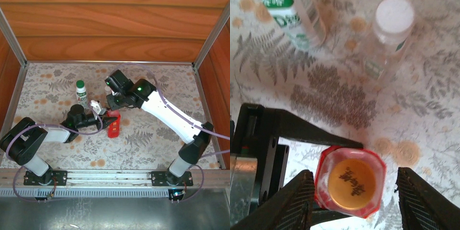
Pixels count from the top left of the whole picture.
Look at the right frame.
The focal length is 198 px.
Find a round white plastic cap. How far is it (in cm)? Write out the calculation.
Position in the image: (395, 14)
Opposite edges: (375, 15), (413, 23)
Span in pixels = sqrt((413 - 375)**2 + (23 - 15)**2) = 39 px
True span ~ 3.6 cm
Depth = focal length * true span / span in pixels = 198 * 3.6 / 39 = 18.3 cm
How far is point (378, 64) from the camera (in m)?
0.255
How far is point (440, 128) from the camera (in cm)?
33.2
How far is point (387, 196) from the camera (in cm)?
32.7
